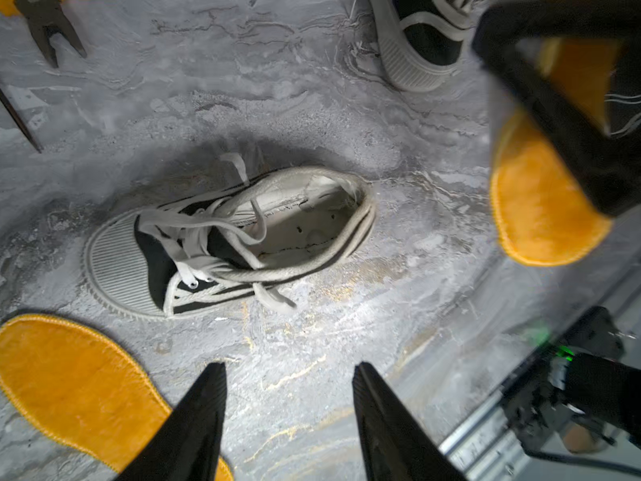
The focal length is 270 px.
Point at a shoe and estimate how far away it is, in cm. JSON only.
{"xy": [174, 259], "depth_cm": 18.3}
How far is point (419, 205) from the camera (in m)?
0.302
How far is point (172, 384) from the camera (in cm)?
23.9
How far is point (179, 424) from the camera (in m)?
0.067
